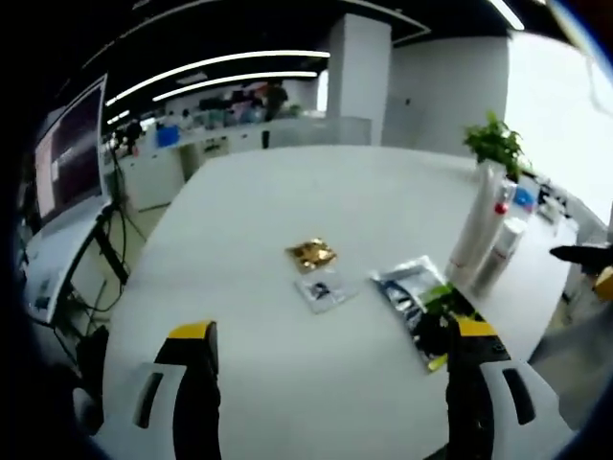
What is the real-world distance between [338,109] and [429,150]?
138.3cm

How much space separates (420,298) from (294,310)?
0.162m

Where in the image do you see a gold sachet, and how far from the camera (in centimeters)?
(311, 254), 31.4 centimeters

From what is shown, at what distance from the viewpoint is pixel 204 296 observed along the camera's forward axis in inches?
9.18

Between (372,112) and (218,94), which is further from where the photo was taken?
(218,94)

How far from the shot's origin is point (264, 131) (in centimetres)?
185.7

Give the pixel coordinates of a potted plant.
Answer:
[496,144]

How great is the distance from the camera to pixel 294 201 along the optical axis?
0.461 metres

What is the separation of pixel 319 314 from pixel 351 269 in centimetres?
8.8

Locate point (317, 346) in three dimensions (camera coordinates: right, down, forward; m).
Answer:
(-0.009, 0.117, 0.193)

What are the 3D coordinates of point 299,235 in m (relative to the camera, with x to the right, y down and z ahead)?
(-0.046, -0.001, 0.354)

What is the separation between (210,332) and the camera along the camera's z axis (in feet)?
0.277

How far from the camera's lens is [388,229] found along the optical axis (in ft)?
1.239

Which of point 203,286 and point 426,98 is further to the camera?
point 426,98

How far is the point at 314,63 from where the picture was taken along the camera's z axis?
3823mm

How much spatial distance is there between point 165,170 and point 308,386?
257.1cm

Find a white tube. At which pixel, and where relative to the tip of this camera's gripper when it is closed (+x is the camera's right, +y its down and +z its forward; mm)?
[475, 222], offset (195, -68, 85)

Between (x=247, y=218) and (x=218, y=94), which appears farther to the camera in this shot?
(x=218, y=94)

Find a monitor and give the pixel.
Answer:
(66, 154)

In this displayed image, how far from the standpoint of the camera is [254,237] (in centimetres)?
34.6

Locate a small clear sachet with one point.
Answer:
(323, 289)

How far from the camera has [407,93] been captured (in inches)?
93.91

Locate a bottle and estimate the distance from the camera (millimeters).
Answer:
[500,251], 193 millimeters
